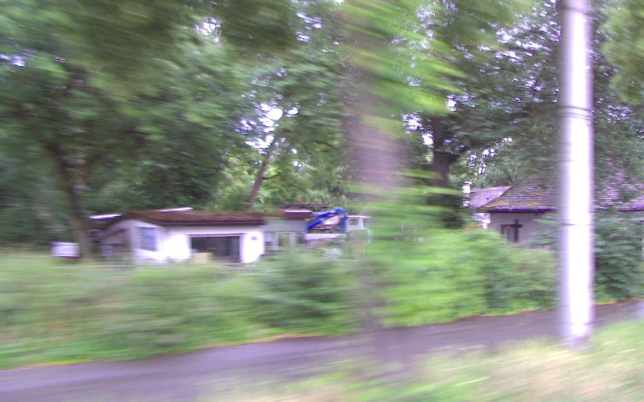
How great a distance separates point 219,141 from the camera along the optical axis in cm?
1786

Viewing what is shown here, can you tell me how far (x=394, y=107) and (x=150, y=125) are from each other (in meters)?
12.7

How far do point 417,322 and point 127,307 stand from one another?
4319 millimetres

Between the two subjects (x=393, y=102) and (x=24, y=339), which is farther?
(x=24, y=339)

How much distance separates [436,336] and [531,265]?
3.67m

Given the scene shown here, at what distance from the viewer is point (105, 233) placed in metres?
22.2

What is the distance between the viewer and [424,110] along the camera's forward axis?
3882mm

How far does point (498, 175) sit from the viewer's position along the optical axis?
62121mm

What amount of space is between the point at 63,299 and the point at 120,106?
8561 mm

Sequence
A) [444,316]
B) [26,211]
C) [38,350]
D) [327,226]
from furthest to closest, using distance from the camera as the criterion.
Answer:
1. [327,226]
2. [26,211]
3. [444,316]
4. [38,350]

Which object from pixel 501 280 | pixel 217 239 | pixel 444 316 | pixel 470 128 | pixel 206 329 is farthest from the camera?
pixel 217 239

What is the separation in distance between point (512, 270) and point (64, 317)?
7531mm

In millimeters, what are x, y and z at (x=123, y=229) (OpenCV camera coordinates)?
(-7083, 1022, 21589)

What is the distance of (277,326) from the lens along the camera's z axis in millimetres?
8087

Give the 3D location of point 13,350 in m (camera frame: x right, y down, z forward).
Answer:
(-3.15, 1.49, 6.20)

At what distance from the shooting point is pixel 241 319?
7.77m

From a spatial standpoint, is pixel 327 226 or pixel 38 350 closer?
pixel 38 350

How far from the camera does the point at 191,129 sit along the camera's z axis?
16483 millimetres

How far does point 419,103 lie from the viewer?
381 centimetres

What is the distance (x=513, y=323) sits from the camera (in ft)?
31.6

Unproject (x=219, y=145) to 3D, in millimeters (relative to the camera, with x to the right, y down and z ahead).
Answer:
(-3071, -1608, 18127)

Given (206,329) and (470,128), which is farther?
(470,128)

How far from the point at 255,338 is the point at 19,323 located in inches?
104
